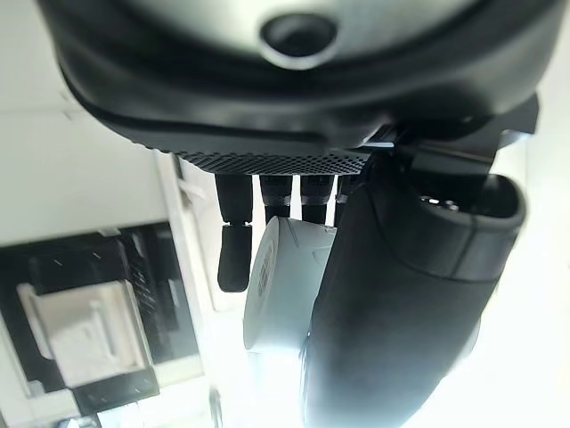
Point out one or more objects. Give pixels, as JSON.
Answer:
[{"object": "cup", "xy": [282, 283]}]

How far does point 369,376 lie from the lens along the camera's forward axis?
0.229 ft

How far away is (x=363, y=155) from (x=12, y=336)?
1214mm

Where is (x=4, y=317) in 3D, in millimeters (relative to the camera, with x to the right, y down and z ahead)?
(-895, 286, 805)

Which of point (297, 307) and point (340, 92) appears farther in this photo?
point (297, 307)

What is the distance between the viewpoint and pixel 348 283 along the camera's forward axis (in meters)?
0.07

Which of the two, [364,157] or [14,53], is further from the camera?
[14,53]

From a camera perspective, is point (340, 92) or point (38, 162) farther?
point (38, 162)

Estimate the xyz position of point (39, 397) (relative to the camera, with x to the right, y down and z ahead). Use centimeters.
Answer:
(-83.7, 56.2, 85.5)

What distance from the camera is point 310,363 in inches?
3.19

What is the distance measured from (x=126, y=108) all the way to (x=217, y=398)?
4.445 ft

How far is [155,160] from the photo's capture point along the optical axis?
88.8cm

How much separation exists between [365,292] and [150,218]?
0.99 metres

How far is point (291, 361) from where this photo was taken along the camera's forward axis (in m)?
0.10

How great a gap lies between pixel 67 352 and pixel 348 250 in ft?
3.04

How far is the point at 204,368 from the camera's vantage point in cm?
101.7

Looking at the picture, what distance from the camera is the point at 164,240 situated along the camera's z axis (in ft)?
3.03

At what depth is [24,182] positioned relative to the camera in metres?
0.79
